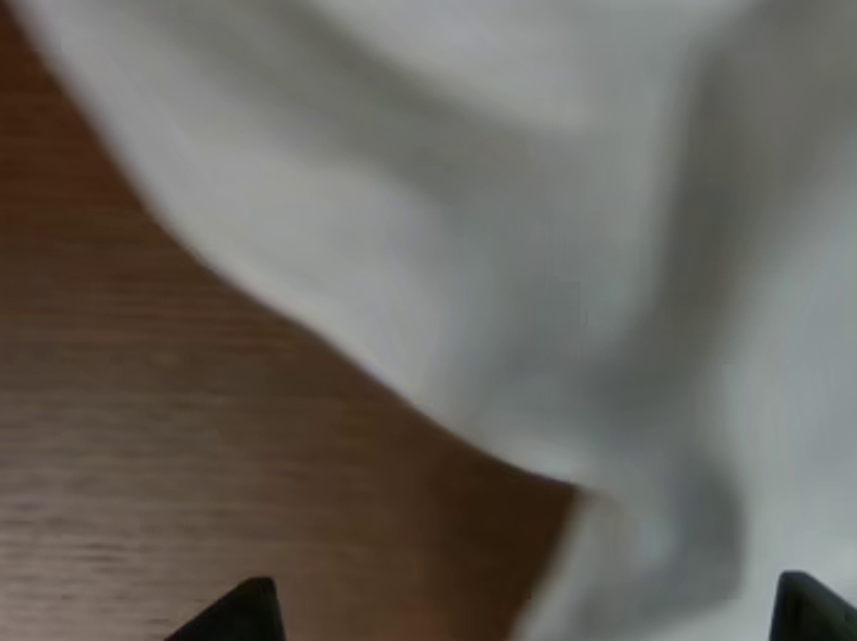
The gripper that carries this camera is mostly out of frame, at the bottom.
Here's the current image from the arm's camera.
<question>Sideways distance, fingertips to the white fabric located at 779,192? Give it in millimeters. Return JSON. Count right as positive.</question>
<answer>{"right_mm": 39}</answer>
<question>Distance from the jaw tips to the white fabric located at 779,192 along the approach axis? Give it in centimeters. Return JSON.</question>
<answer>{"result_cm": 5.1}</answer>
